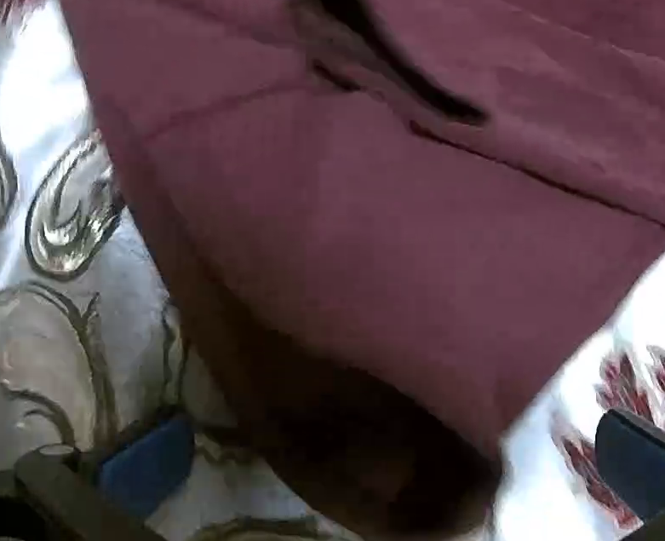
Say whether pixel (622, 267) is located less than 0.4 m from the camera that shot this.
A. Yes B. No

A.

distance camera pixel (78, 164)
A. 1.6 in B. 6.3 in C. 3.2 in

B.

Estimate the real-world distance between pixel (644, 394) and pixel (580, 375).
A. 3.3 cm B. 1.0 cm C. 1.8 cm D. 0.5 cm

A.

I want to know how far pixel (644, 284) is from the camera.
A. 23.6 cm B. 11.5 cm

A.

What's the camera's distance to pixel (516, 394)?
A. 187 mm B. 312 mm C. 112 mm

A.

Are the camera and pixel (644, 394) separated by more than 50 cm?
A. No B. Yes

A.

